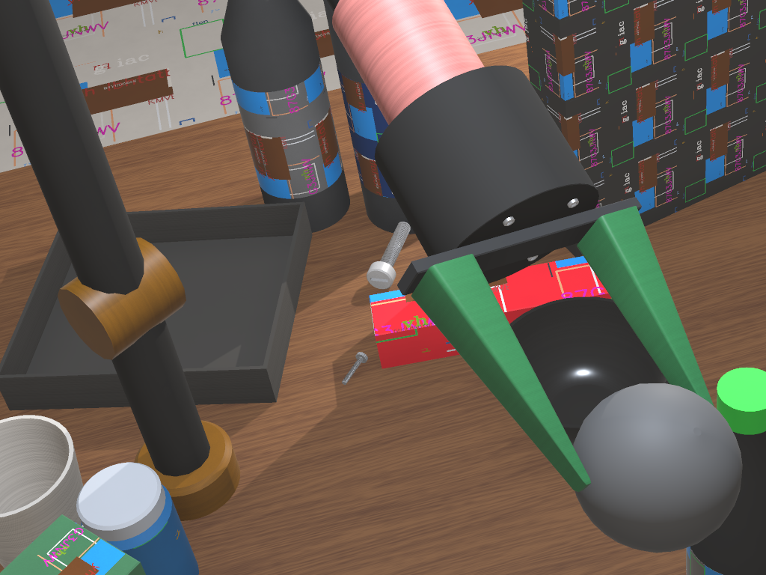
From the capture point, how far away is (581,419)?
0.96 m

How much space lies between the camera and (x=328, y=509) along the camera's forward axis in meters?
0.94

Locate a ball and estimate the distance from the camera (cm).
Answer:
[658, 467], 49.8 cm

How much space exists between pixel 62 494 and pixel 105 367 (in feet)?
0.72

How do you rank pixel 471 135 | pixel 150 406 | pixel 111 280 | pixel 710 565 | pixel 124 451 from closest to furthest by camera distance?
pixel 471 135 < pixel 710 565 < pixel 111 280 < pixel 150 406 < pixel 124 451

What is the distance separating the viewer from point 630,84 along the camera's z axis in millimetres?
1019

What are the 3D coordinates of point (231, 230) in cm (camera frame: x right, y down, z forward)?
(-13.4, -5.1, 117.9)

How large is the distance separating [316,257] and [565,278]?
0.23 meters

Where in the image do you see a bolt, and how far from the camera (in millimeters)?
(360, 359), 1042 millimeters

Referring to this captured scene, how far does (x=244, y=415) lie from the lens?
1025mm

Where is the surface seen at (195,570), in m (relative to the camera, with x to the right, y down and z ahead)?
(-0.127, 0.192, 0.904)

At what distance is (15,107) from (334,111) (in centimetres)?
60.2

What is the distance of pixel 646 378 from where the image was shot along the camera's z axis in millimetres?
966

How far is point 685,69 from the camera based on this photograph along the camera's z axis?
1.04 metres

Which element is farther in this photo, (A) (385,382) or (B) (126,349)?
(A) (385,382)

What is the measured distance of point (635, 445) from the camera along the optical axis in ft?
1.65

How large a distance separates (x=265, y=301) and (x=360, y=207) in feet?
0.46

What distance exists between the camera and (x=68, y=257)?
1188 millimetres

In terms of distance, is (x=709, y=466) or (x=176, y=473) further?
(x=176, y=473)
